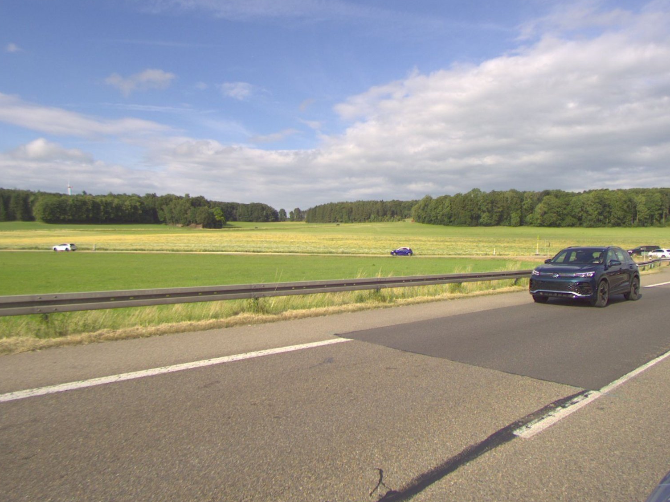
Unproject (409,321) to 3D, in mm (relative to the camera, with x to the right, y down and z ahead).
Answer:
(1545, 1416, 9206)

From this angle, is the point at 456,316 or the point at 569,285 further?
the point at 569,285

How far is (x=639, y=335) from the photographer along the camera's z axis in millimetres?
7525

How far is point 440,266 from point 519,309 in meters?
44.8

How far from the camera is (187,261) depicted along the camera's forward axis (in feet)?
213

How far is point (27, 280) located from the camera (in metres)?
36.6

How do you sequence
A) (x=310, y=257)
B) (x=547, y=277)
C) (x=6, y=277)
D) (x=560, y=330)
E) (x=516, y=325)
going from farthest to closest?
(x=310, y=257) > (x=6, y=277) > (x=547, y=277) > (x=516, y=325) > (x=560, y=330)

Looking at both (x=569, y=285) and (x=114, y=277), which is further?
(x=114, y=277)

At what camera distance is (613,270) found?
40.7 feet

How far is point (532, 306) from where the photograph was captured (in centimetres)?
1179

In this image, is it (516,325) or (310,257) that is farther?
(310,257)

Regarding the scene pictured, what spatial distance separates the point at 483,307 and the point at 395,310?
2483 millimetres

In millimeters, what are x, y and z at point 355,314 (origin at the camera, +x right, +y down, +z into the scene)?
(488, 1433, 10333)

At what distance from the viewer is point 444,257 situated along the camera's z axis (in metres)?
74.0

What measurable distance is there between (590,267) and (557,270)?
778 millimetres

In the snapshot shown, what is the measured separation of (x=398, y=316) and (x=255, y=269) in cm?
4143

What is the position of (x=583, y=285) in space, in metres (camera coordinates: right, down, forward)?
(6.57, 0.88, 11.75)

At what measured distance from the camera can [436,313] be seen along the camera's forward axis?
1048cm

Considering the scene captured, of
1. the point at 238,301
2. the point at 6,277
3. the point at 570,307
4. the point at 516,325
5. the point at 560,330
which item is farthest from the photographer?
the point at 6,277

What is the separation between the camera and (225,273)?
4482 cm

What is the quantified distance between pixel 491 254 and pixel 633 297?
65647 mm

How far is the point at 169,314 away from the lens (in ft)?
43.9

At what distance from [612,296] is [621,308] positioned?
339 cm
